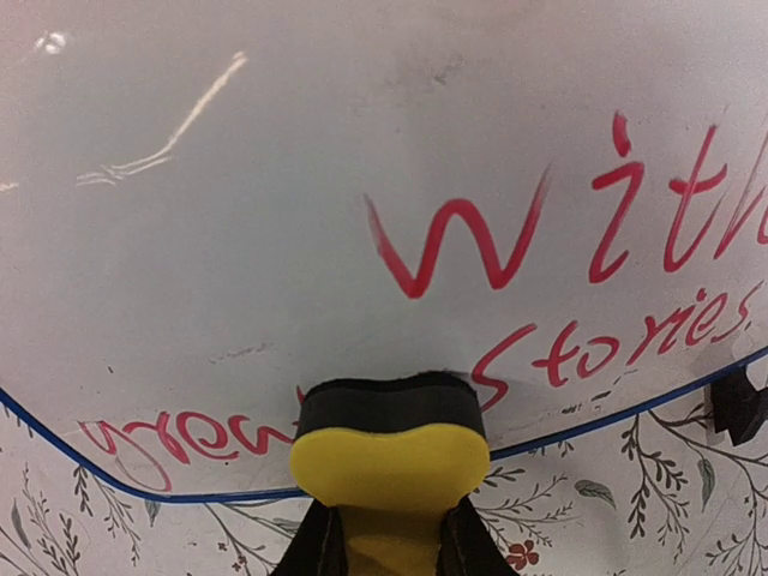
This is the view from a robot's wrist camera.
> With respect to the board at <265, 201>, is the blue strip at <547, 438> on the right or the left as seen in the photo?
right
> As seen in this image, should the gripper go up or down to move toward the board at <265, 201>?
up
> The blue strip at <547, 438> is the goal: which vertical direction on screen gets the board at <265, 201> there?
down
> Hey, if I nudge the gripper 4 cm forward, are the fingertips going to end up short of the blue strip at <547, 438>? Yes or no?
no
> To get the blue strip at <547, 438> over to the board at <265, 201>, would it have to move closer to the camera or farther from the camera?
closer
